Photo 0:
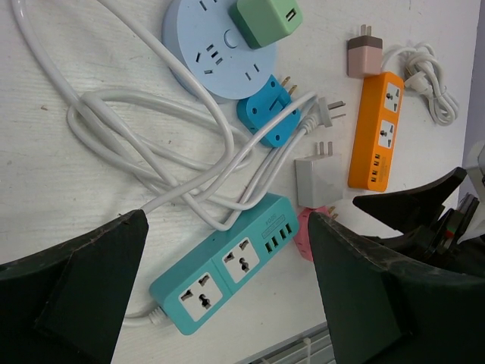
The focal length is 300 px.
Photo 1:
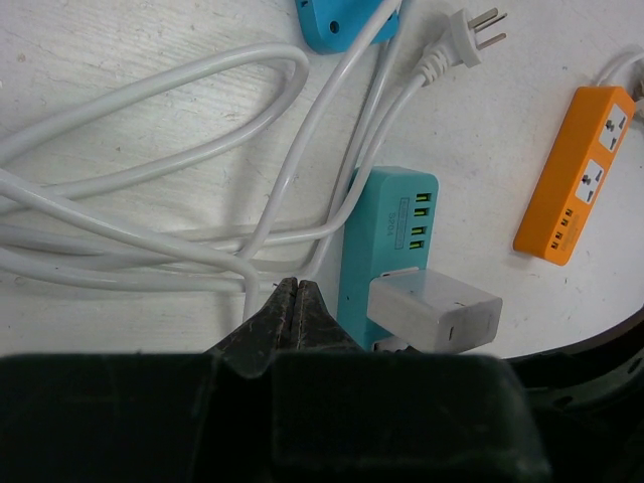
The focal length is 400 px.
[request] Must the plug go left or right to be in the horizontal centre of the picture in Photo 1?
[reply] Left
